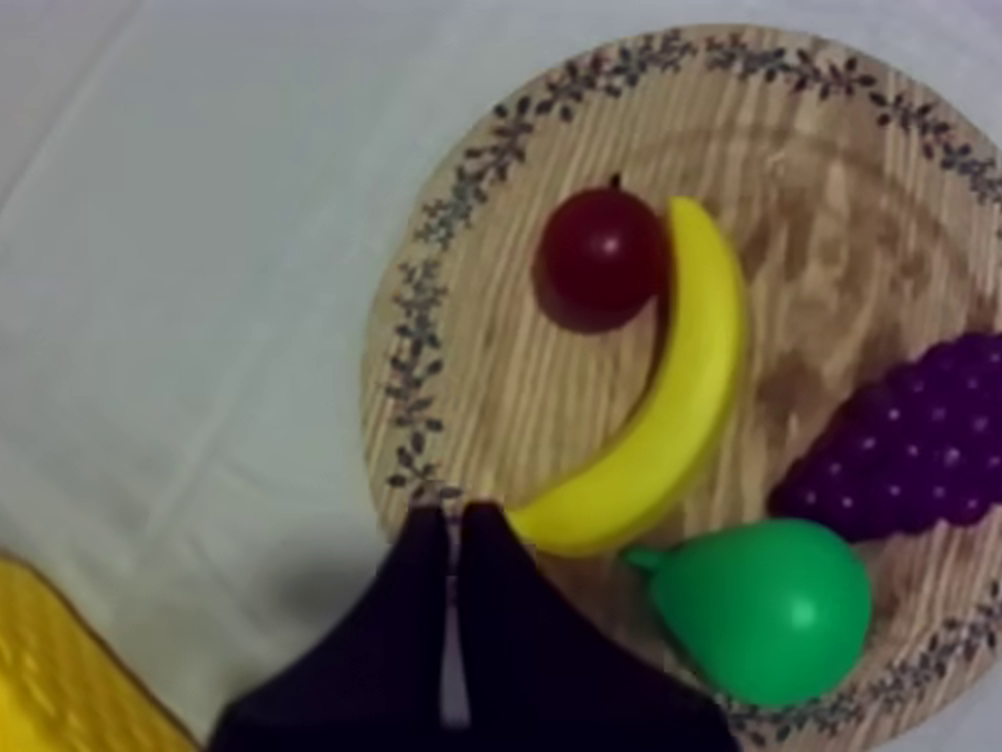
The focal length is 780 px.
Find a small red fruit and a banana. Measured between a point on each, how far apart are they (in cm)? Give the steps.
Small red fruit: pixel (599, 253), depth ≈ 28.2 cm
Banana: pixel (681, 381), depth ≈ 27.9 cm
Gap in the image plane ≈ 5.7 cm
Depth gap = 28.2 − 27.9 = 0.3 cm
Total distance = √(gap in the image plane² + depth gap²) = √(5.7² + 0.3²) = 5.7 cm
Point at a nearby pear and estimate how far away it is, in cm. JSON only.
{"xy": [757, 613], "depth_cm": 23.9}
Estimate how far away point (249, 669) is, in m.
0.338
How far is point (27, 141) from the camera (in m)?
0.413
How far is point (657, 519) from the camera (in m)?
0.285
